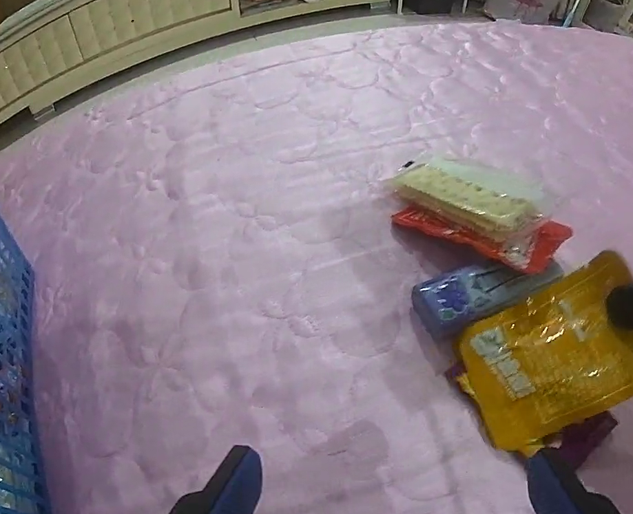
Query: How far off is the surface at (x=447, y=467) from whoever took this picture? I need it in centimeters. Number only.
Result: 15.9
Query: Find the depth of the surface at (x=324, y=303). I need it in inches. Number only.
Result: 8.4
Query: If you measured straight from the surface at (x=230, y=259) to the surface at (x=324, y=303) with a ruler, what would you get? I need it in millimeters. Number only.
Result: 62
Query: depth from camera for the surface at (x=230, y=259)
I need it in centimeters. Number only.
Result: 23.7
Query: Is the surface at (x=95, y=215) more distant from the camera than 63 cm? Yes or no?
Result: no
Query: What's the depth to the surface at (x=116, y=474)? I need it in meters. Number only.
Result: 0.168
